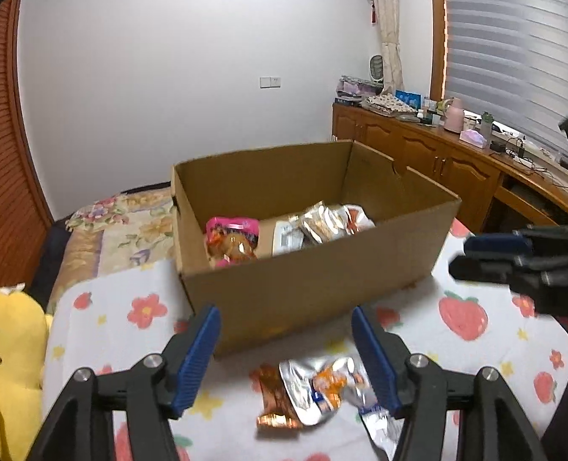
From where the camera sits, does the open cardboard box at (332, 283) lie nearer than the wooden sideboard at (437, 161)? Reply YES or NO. YES.
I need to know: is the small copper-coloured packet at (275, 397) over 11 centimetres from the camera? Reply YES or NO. YES.
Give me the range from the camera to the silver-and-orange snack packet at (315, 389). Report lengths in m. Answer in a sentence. From the lens, the silver-and-orange snack packet at (315, 389) is about 0.190 metres away.
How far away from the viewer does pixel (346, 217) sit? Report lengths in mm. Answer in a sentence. Relative to the camera, pixel (346, 217) sits at a depth of 406 millimetres.
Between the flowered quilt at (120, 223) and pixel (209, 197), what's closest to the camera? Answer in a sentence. Between the flowered quilt at (120, 223) and pixel (209, 197), the one that comes first in depth is pixel (209, 197).
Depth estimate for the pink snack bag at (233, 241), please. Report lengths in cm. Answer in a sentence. The camera is separated from the pink snack bag at (233, 241) by 33.7 centimetres.
